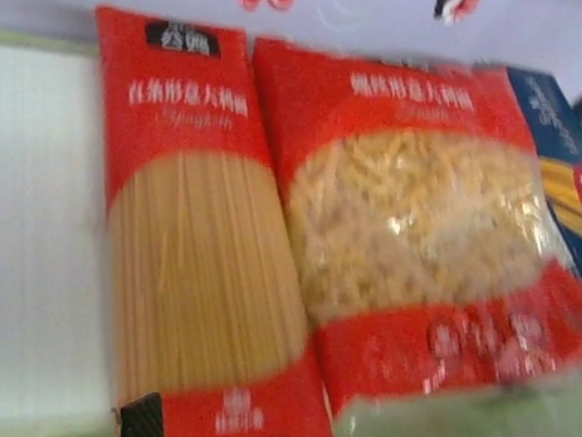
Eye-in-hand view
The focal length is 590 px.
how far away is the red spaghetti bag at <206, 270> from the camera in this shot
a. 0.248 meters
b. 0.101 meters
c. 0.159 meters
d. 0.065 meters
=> a
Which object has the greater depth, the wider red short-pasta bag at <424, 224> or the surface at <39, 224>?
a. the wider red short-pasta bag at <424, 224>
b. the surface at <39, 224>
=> a
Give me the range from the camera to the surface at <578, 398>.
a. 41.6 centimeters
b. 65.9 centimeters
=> a
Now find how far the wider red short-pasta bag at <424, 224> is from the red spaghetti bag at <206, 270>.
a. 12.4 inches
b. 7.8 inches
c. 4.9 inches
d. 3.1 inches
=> c
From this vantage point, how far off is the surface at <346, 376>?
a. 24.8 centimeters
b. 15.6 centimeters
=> a
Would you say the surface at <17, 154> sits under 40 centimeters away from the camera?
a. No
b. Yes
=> b
